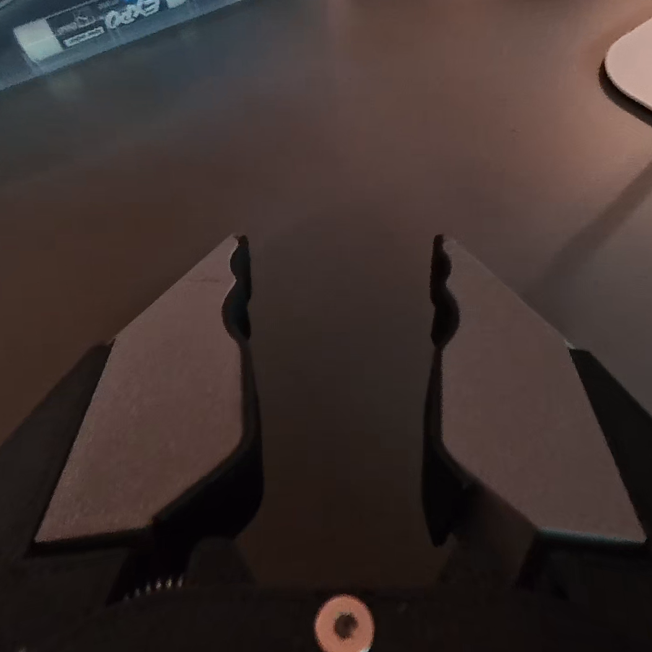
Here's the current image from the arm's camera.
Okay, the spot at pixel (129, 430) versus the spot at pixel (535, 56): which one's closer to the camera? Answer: The spot at pixel (129, 430).
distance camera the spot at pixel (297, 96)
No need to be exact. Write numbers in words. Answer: Twenty-five centimetres.
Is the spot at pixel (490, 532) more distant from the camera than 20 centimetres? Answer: No.
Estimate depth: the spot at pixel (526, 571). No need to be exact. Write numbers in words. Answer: Seven centimetres.
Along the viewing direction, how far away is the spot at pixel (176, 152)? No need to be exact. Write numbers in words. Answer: Twenty-four centimetres.
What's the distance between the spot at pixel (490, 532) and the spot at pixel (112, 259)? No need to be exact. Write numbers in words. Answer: Nineteen centimetres.
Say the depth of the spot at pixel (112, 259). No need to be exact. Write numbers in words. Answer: Twenty-one centimetres.
